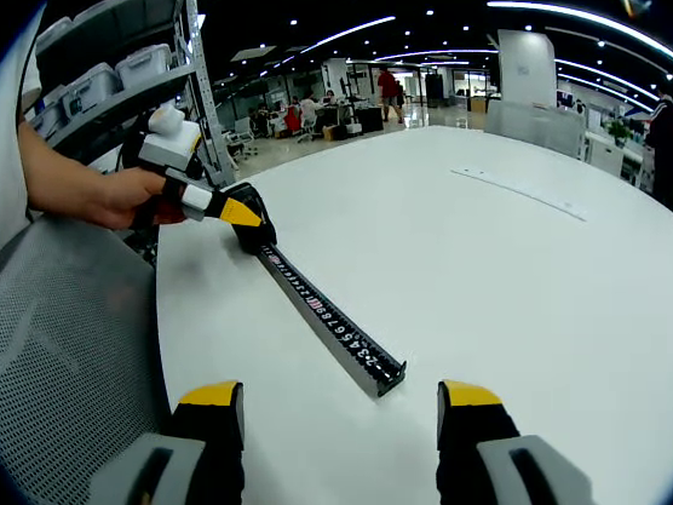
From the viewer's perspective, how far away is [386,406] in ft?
0.483

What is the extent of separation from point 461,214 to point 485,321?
0.190 m

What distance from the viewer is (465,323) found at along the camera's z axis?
18.9 centimetres

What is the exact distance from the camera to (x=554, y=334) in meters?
0.153

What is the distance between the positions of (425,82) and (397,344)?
688.9cm

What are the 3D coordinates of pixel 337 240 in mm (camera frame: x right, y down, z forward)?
(1, -15, 325)

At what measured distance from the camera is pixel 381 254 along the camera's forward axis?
28.4 cm

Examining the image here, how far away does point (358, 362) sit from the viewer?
16.8 centimetres

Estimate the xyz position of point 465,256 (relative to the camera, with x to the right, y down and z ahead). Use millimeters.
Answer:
(143, 3, 259)

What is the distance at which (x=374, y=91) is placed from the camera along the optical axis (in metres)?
5.321

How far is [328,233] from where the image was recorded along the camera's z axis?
34.2cm

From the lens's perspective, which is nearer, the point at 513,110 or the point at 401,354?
the point at 401,354

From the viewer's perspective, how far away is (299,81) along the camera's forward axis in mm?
5220

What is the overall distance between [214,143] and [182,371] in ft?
3.374

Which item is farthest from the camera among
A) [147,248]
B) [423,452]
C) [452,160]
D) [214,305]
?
[147,248]

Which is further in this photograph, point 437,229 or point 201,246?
point 201,246

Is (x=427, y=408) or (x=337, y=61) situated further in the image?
(x=337, y=61)

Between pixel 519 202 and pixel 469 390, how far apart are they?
38.7 centimetres

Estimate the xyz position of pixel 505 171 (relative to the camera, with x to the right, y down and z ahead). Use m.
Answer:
(0.373, -0.186, 0.460)

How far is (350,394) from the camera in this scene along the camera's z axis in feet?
0.524

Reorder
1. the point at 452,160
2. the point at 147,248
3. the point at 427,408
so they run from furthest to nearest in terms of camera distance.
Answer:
the point at 147,248
the point at 452,160
the point at 427,408

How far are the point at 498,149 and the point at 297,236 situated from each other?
0.670 m

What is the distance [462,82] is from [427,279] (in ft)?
22.598
